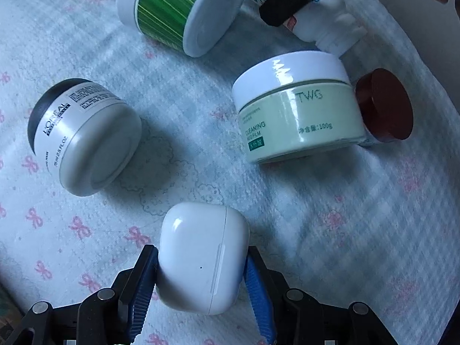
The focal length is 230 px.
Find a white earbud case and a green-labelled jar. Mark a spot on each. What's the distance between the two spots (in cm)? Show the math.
White earbud case: at (203, 259), depth ≈ 10.1 cm
Green-labelled jar: at (178, 6), depth ≈ 8.3 cm
Offset in the image plane ≈ 12.0 cm
Depth offset = 10.1 - 8.3 = 1.8 cm
Total distance = √(offset in the image plane² + depth offset²) = √(12.0² + 1.8²) = 12.1 cm
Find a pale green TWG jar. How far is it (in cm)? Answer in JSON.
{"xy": [297, 107], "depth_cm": 8.6}
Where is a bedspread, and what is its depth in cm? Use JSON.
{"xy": [331, 226], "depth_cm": 13.5}
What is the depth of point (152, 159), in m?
0.129
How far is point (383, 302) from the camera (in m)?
0.132
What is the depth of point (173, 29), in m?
0.095
